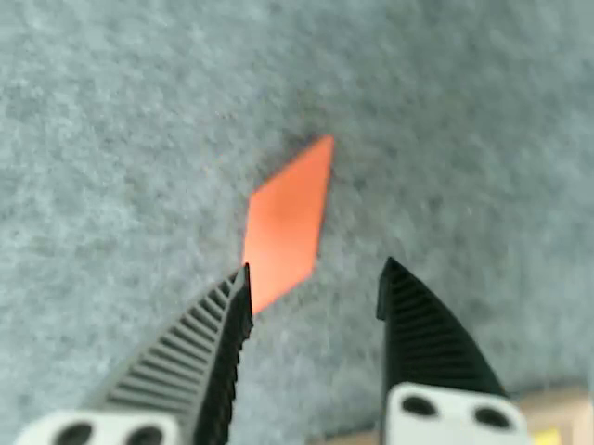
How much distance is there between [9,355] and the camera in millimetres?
158

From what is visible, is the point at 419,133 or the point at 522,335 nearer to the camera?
the point at 419,133

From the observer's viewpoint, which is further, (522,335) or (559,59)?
(522,335)

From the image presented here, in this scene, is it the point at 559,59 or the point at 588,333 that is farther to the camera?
the point at 588,333

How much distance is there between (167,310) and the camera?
0.16 m

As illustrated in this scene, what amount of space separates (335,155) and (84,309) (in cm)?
10.7

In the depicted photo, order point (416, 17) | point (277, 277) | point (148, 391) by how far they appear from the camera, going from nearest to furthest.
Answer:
point (148, 391)
point (416, 17)
point (277, 277)

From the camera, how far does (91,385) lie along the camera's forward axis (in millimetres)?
163

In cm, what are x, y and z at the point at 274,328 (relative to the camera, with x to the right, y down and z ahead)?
(-0.9, 4.0, 16.1)

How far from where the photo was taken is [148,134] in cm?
14.1

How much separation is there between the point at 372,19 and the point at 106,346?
0.15m

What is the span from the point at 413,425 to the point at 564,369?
140 mm

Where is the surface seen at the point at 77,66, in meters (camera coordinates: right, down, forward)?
(-0.070, -0.051, 0.134)

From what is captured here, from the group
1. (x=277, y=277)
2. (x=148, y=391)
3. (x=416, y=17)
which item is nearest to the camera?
(x=148, y=391)

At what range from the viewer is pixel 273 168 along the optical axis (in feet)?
0.48

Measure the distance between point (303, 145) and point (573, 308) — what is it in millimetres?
124

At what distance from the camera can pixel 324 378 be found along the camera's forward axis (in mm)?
168

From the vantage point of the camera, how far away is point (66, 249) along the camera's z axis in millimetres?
149

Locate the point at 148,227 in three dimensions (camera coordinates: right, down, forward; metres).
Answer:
(-0.052, 0.001, 0.148)

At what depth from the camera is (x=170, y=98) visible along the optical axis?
138 millimetres

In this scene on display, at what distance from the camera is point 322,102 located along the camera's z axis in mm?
141

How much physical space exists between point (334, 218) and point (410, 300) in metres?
0.06

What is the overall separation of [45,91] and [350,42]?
0.10 m
